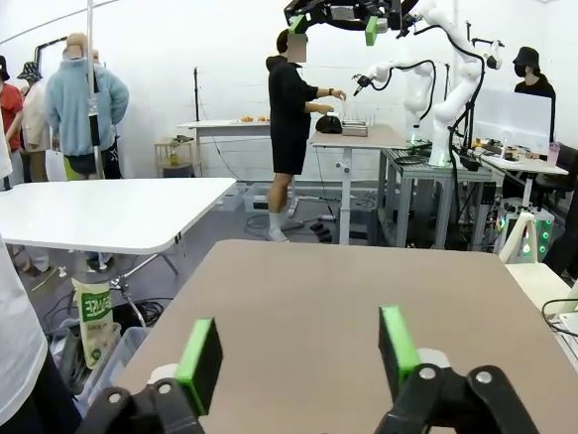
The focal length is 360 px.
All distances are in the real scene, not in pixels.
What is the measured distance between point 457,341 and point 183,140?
3.72 meters

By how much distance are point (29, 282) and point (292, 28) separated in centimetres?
288.8

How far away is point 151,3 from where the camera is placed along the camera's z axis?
11.306ft

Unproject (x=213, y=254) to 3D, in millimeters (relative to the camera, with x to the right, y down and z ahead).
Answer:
(-148, 74, 694)

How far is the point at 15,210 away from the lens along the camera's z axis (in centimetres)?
99.5

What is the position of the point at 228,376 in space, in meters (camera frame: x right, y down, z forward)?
(-0.072, 0.188, 0.393)

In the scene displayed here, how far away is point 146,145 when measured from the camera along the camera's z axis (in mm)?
4111

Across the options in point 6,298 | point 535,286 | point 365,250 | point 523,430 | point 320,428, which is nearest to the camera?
point 523,430

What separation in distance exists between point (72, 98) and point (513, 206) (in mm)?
3138

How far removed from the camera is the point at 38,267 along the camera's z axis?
246.4 centimetres

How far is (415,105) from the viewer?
2.67 m

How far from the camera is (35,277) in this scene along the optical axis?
237.9cm

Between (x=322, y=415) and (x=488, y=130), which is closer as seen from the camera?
(x=322, y=415)

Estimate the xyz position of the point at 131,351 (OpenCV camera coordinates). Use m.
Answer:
(-0.767, 0.642, 1.545)

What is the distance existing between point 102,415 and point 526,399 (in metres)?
0.44

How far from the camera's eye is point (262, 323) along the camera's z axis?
1.622 ft

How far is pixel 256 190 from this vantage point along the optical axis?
405.8 cm

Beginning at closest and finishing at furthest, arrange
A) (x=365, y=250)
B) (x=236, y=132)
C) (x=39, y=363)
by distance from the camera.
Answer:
(x=39, y=363) → (x=365, y=250) → (x=236, y=132)

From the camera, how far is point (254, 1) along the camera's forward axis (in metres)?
3.38

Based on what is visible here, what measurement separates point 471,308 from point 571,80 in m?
3.93

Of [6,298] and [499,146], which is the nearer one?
[6,298]

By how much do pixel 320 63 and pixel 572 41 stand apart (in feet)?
9.43

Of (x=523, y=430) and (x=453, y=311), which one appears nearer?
(x=523, y=430)
